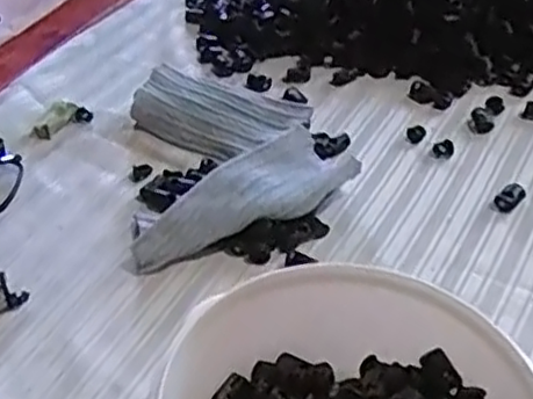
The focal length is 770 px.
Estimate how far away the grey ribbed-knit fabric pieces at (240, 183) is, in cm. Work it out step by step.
Opposite edges: (134, 267), (359, 162)
Real size ≈ 17.8 cm
Size in the image = sqrt((359 - 134)^2 + (267 - 162)^2) = 248 px
Distance = focal length * real size / size in the image = 770 * 17.8 / 248 = 55.3 cm
